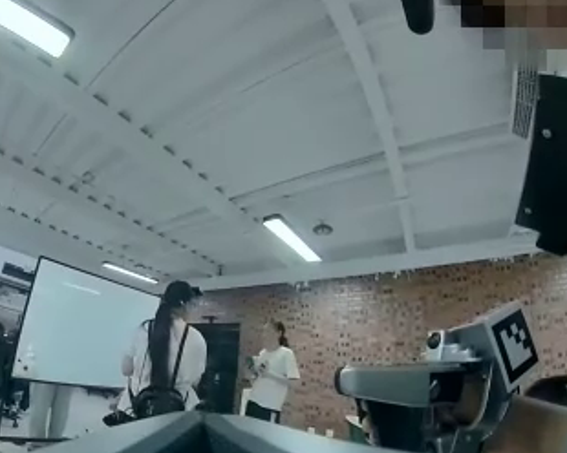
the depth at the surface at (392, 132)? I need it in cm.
about 314.6 centimeters
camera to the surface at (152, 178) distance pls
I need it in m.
about 4.094 meters
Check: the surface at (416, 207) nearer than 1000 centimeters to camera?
yes
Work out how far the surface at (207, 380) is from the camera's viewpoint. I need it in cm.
about 511.9 centimeters
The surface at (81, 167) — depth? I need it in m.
about 3.660 meters
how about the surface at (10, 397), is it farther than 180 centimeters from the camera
yes
